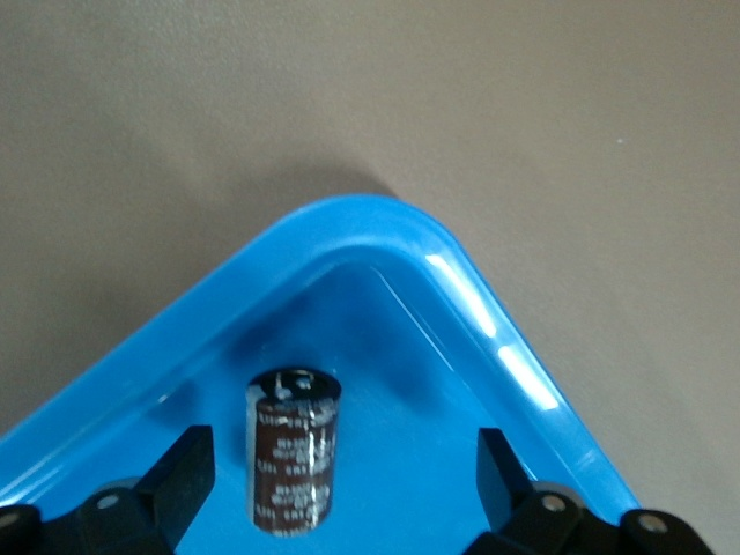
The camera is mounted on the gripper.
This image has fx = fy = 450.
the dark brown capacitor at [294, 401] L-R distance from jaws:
Left: 14mm.
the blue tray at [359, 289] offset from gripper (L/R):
Right: 5mm.
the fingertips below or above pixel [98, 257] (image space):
Below.
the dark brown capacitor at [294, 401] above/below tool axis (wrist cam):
Up: 29mm.
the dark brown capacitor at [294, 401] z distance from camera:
136mm.
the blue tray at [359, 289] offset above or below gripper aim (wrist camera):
Up: 61mm.
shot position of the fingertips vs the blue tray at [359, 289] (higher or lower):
Lower.
